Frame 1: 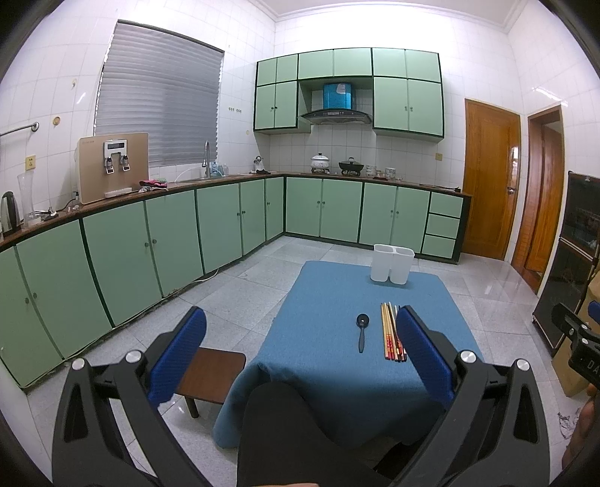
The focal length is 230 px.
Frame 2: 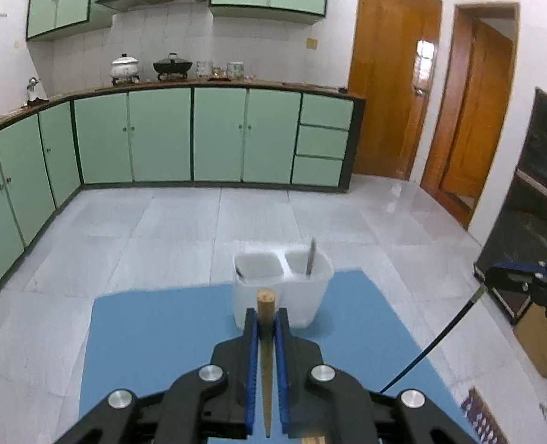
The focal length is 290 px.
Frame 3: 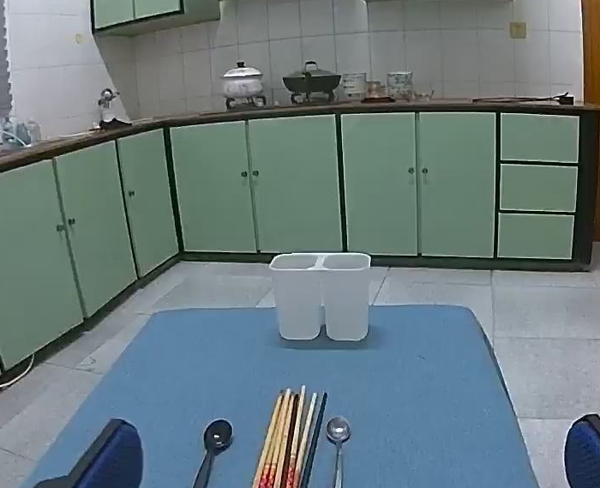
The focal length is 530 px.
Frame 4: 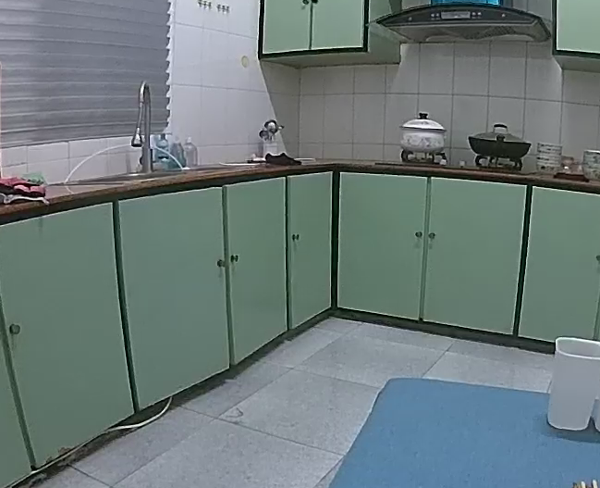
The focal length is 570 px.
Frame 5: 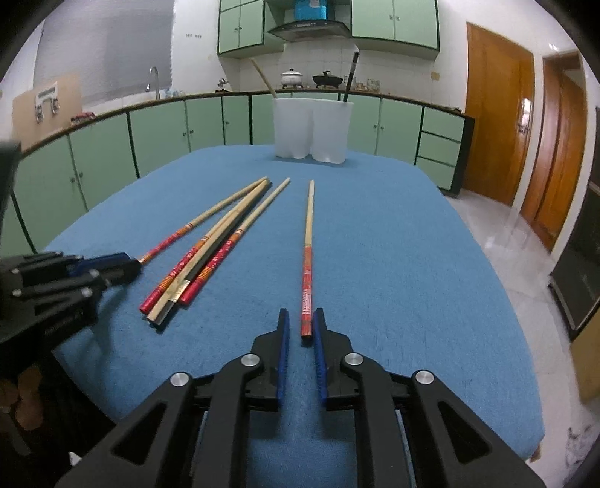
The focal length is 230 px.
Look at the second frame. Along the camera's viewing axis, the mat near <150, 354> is 0.39 metres out.
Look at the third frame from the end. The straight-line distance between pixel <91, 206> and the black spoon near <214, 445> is 1.81 metres.
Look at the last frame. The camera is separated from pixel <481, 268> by 0.17 metres.
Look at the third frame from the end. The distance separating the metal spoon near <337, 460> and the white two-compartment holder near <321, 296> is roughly 0.30 metres.
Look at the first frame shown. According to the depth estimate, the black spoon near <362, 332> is 0.55 metres from the camera.
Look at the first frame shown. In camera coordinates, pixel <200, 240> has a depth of 1.64 metres.
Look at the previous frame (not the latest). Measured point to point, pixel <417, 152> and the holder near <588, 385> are 2.15 metres apart.
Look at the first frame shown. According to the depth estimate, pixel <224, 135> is 2.31 metres from the camera.
